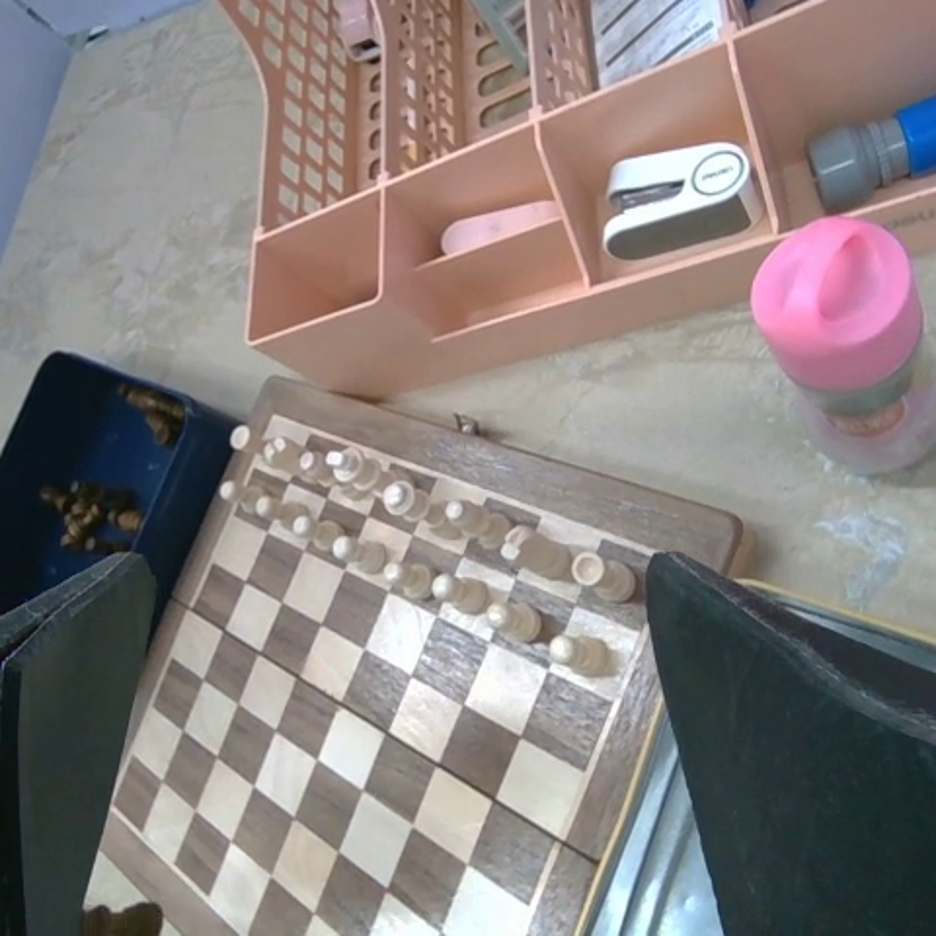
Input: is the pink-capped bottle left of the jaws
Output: No.
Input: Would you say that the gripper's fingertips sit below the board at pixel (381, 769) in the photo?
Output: No.
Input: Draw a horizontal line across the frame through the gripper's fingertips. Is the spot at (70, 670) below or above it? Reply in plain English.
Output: In the frame, the spot at (70, 670) is below the gripper's fingertips.
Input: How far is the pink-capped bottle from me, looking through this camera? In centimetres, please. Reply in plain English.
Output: The camera depth at the pink-capped bottle is 22.7 cm.
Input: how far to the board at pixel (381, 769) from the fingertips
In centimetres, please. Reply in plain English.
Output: The separation between the fingertips and the board measures 26.1 cm.
